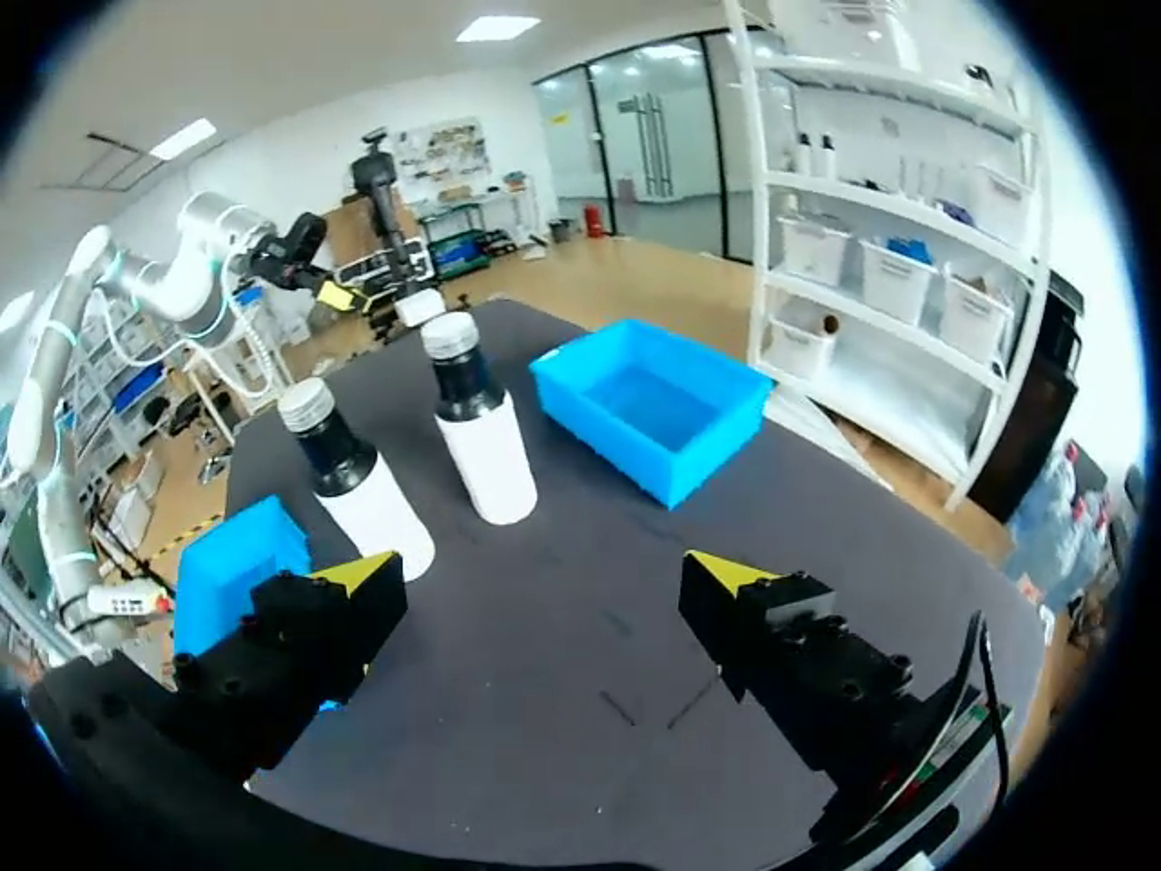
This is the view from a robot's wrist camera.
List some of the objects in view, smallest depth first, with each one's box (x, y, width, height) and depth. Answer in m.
black and white bottle: [278, 377, 157, 204], 0.240 m
black and white bottle: [421, 312, 116, 212], 0.283 m
blue plastic bin: [530, 321, 243, 187], 0.453 m
white plastic bin: [778, 216, 71, 69], 1.081 m
white plastic bin: [764, 316, 72, 63], 1.342 m
cardboard box: [325, 189, 94, 78], 3.158 m

